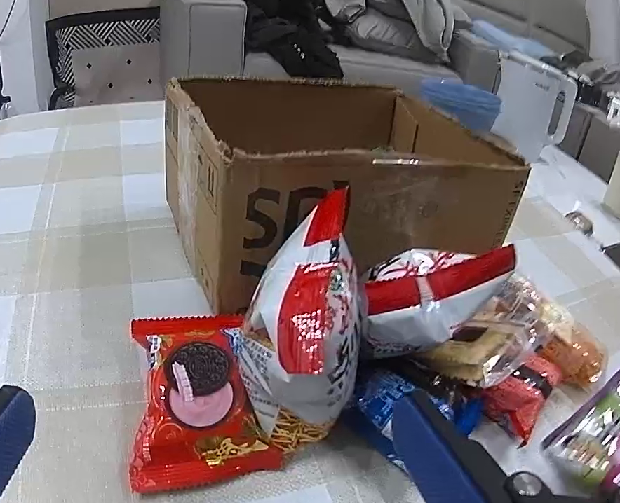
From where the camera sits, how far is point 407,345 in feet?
0.616

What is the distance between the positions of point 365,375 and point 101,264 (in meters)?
0.191

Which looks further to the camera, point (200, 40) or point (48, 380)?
point (200, 40)

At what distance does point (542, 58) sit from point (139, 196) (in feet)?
8.446

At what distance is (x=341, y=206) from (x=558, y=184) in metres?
0.882

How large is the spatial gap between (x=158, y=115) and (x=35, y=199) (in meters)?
0.235

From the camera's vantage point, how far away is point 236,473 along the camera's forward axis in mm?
172

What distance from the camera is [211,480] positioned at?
0.165 m

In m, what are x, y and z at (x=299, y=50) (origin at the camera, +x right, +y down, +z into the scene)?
(-0.010, -0.665, 1.333)

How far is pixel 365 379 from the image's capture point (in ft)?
0.674

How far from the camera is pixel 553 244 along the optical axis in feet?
1.333

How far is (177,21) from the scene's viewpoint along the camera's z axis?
4.278 ft

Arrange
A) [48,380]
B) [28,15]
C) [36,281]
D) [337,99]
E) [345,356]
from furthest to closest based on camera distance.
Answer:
[28,15] → [337,99] → [36,281] → [48,380] → [345,356]

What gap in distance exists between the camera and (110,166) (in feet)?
1.276

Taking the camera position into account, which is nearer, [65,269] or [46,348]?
[46,348]

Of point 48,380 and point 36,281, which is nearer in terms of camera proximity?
point 48,380

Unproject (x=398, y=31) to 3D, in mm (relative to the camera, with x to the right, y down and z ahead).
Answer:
(418, -926, 1660)

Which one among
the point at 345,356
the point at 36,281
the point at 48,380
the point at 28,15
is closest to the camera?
the point at 345,356

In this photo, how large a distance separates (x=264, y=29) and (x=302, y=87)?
114.3 centimetres

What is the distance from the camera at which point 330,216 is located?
0.177 metres

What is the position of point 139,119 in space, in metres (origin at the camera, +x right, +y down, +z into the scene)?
(-0.209, -0.170, 0.496)

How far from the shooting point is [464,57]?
176.6 centimetres

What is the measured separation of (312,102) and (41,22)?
5.405ft
